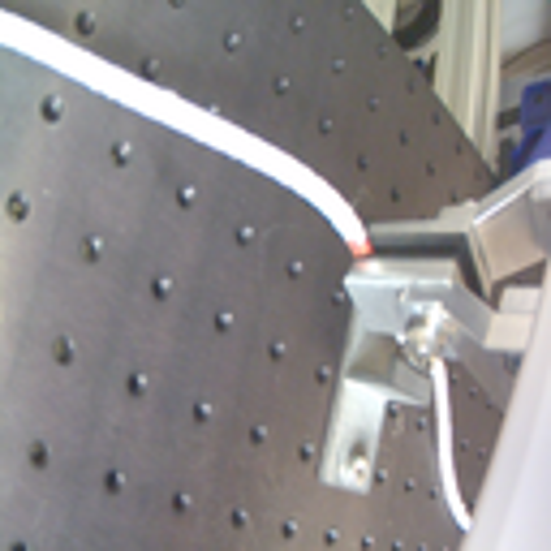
3D dist the surface at (204, 256) to the fixture at (389, 355) = 0.078 meters
the surface at (415, 380) distance from viewpoint = 0.177 meters
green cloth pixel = no green cloth visible
